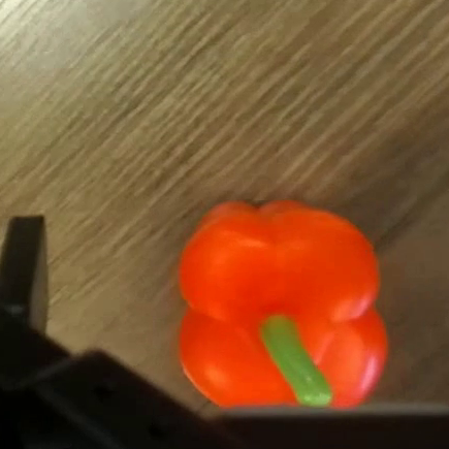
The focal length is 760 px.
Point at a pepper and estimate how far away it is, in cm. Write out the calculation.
Location: (282, 330)
Edge pixels: (188, 304), (373, 304)
Size in pixels = 373 - 188 = 185 px
True size ≈ 4.4 cm
Distance = focal length · true size / size in pixels = 760 · 4.4 / 185 = 18.1 cm
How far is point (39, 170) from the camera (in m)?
0.228
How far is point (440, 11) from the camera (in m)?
0.200
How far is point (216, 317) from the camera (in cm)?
18.4
